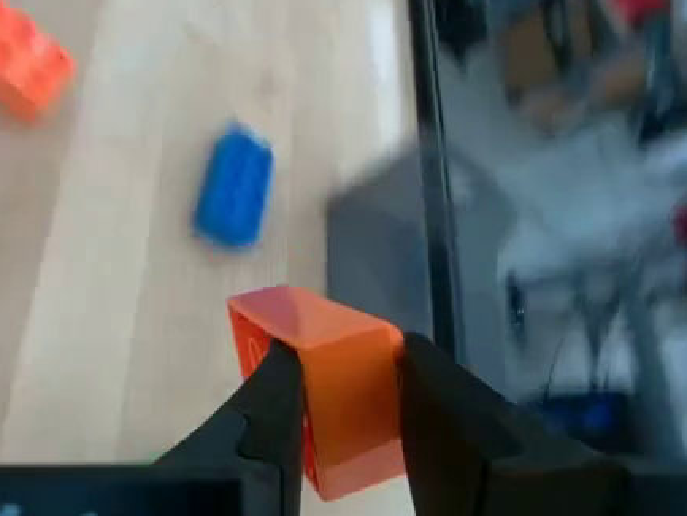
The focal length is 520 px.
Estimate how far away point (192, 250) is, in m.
0.273
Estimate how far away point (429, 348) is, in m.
0.098
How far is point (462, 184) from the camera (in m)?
0.382
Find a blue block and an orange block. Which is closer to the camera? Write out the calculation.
Blue block: pixel (237, 180), depth ≈ 27.8 cm
Orange block: pixel (346, 345), depth ≈ 9.4 cm
Compare the depths: 9.4 < 27.8
Closer to the camera: orange block
